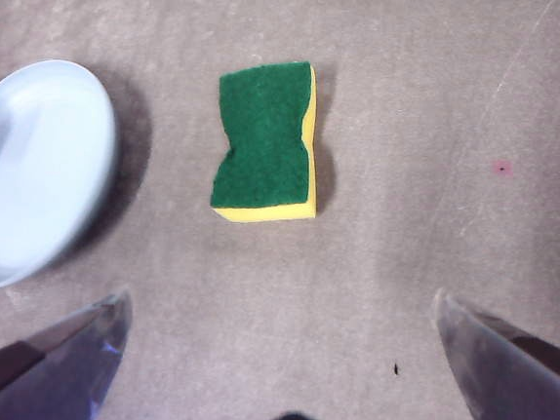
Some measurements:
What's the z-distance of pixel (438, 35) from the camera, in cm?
30.1
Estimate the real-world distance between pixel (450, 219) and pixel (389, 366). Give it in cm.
9.4
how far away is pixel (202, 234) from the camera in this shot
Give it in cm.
31.7
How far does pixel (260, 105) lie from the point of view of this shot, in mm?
290
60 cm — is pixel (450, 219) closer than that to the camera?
yes
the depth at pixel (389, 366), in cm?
24.9
